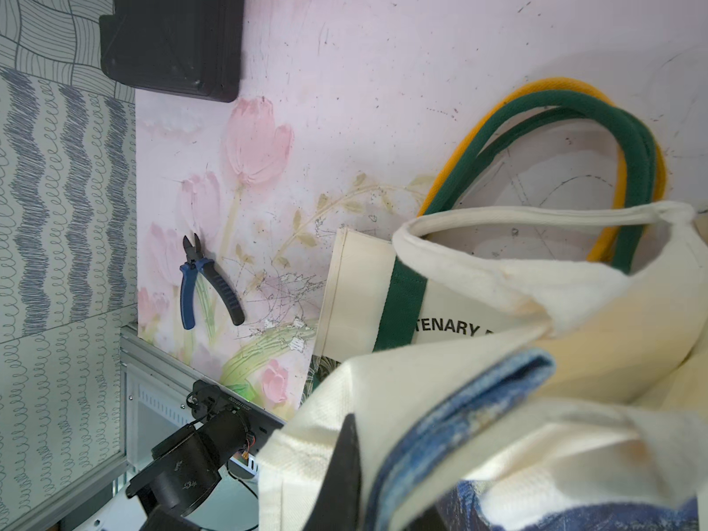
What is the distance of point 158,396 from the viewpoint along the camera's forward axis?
0.595 meters

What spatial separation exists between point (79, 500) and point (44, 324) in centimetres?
36.2

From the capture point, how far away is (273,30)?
1.189 ft

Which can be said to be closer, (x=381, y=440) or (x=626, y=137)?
(x=381, y=440)

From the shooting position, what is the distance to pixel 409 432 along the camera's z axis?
75 millimetres

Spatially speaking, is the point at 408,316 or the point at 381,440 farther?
the point at 408,316

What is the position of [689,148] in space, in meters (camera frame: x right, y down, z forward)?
(0.274, -0.089, 0.226)

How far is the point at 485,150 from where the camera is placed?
0.271m

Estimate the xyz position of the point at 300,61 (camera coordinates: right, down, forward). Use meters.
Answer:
(-0.063, -0.227, 0.355)

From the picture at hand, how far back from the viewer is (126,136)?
531mm

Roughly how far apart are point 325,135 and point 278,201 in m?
0.105

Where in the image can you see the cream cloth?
(453, 377)

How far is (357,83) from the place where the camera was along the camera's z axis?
0.331 m

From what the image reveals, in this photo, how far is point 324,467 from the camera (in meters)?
0.109

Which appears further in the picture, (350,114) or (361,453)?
(350,114)

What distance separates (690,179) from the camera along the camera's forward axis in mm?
229

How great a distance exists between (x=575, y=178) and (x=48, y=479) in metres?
0.933

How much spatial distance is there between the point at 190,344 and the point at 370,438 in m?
0.548
